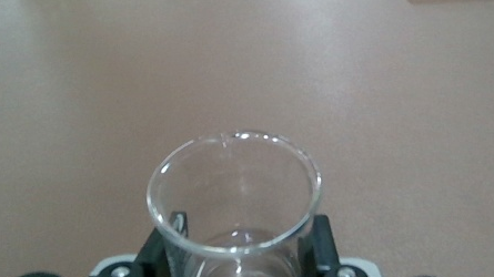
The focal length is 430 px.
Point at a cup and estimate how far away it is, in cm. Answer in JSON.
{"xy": [232, 196], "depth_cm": 17.2}
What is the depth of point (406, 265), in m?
0.160
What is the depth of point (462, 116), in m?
0.238
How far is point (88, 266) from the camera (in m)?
0.168
